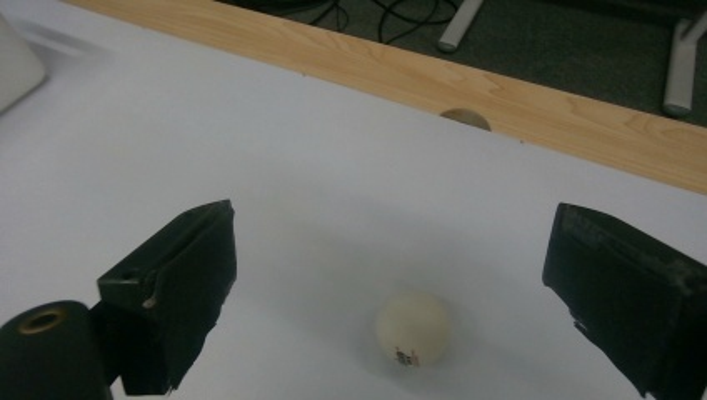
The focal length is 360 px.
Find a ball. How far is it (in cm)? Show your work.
Pixel: (412, 329)
Edge pixels: (376, 328), (451, 328)
Span in pixels = 451 - 376 = 75 px
True span ≈ 4.0 cm
Distance = focal length · true span / span in pixels = 360 · 4.0 / 75 = 19.2 cm
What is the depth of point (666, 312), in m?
0.060
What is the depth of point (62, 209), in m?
0.270
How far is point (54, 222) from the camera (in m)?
0.264
